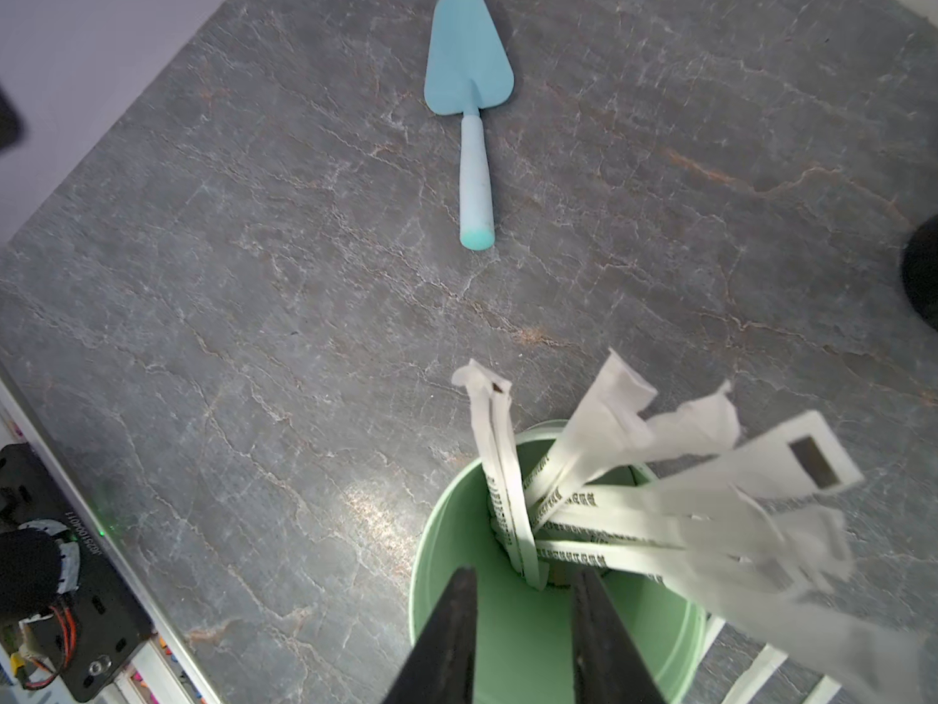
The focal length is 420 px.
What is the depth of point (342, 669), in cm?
30.3
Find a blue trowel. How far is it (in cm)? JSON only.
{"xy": [468, 75], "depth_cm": 33.6}
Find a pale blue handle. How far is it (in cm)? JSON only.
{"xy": [476, 216], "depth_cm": 30.1}
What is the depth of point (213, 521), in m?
0.329
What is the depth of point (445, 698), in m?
0.064
